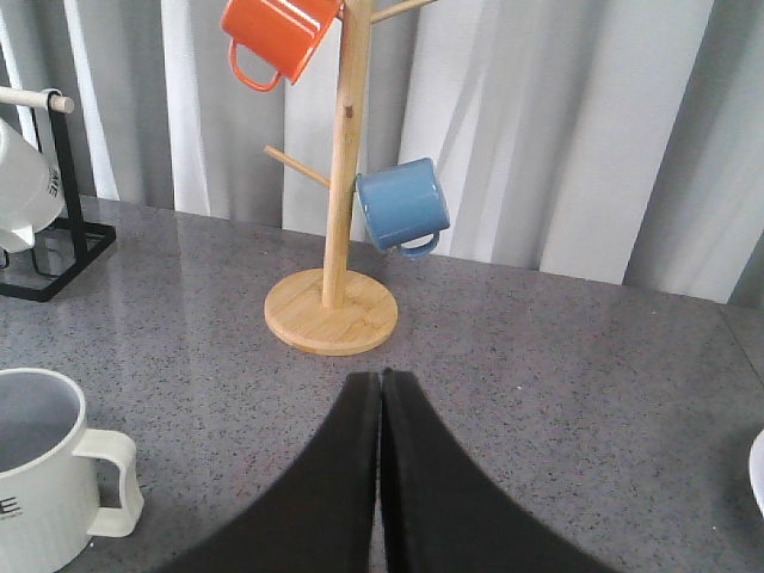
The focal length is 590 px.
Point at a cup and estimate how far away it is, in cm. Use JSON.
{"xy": [401, 199], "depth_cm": 49.1}
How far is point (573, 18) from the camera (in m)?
0.56
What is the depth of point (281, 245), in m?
0.69
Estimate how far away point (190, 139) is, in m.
0.67
